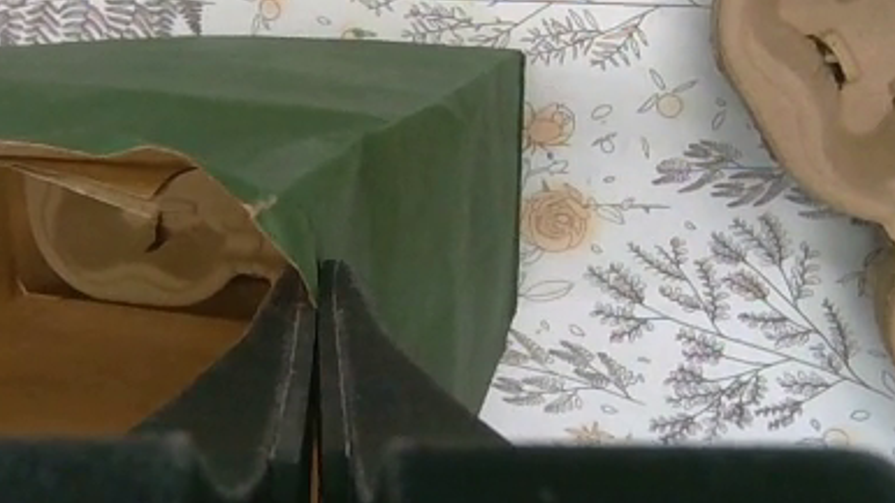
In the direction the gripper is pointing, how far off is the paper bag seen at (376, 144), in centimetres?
3.2 centimetres.

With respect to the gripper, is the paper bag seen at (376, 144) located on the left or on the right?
Right.

